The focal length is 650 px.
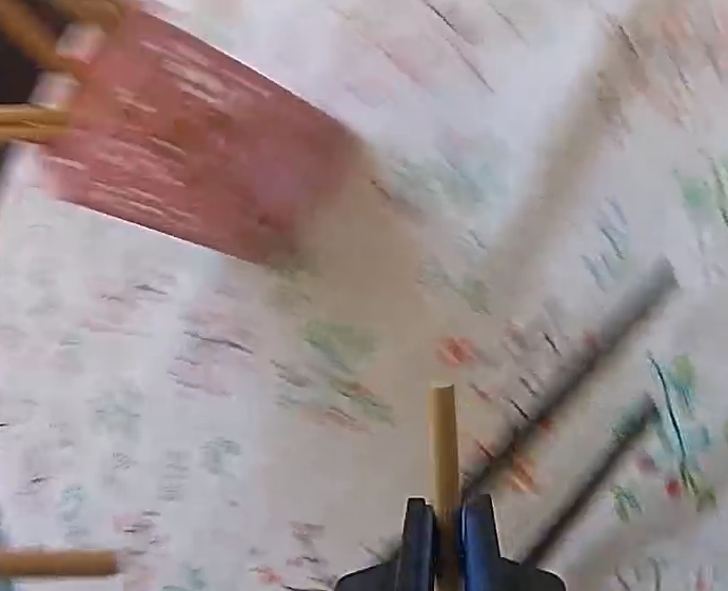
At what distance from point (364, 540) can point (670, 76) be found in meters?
0.191

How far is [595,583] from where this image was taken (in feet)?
0.534

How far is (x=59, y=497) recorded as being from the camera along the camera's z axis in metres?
0.371

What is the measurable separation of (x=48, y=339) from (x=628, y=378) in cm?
39.2

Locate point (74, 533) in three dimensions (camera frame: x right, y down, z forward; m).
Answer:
(-0.182, 0.139, 0.351)

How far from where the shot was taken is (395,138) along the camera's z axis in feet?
0.840

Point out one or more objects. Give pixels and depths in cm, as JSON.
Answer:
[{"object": "pink perforated holder", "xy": [193, 144], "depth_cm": 22.6}]

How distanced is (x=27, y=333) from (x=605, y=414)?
1.418 ft

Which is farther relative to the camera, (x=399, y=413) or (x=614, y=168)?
(x=399, y=413)

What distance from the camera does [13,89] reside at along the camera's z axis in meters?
0.921

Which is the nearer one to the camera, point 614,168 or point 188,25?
point 614,168

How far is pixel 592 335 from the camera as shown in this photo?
0.606 feet

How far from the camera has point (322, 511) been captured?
0.234 metres

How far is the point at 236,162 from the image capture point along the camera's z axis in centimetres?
24.1

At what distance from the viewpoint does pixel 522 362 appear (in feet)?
0.647

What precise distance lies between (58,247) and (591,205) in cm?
38.8

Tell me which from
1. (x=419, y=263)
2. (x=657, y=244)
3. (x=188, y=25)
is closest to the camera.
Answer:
(x=657, y=244)

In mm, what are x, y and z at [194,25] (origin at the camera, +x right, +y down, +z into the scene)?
(-114, -177, 390)
